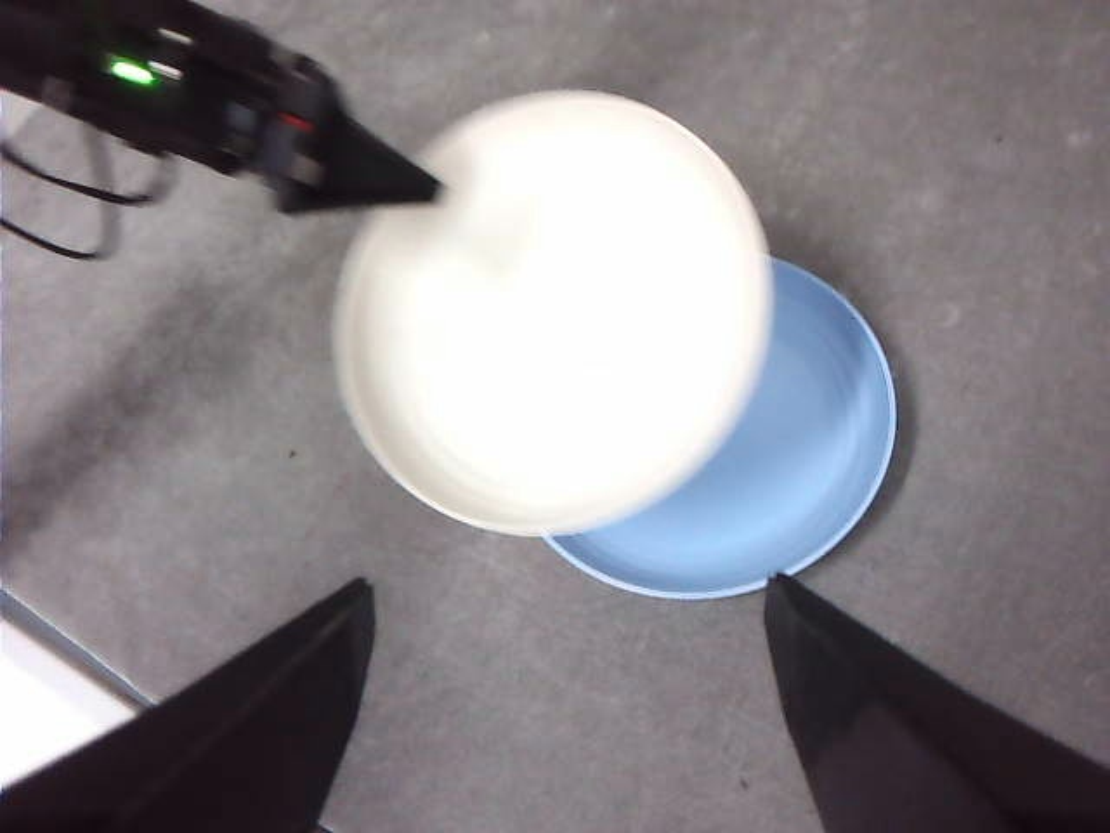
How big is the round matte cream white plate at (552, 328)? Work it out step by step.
Actual size ≈ 19.7 cm
Opposite edges: (411, 490), (701, 145)
Size in pixels = √((701 - 411)² + (490 - 145)²) = 451 px
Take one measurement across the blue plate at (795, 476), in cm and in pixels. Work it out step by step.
Actual size ≈ 17.4 cm
Opposite edges: (648, 594), (868, 327)
Size in pixels = √((868 - 648)² + (594 - 327)²) = 346 px
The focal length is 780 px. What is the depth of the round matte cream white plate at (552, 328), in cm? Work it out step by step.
Depth = focal length × actual size / size in pixels = 780 × 19.7 / 451 = 34.1 cm
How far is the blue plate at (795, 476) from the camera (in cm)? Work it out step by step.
Depth = focal length × actual size / size in pixels = 780 × 17.4 / 346 = 39.2 cm
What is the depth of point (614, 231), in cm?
35.6
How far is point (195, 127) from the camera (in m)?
0.311
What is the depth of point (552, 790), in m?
0.357
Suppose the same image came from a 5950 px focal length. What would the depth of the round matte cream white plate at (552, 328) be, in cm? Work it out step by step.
Depth = focal length × actual size / size in pixels = 5950 × 19.7 / 451 = 259.9 cm
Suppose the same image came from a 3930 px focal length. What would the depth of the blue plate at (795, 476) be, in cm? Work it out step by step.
Depth = focal length × actual size / size in pixels = 3930 × 17.4 / 346 = 197.6 cm
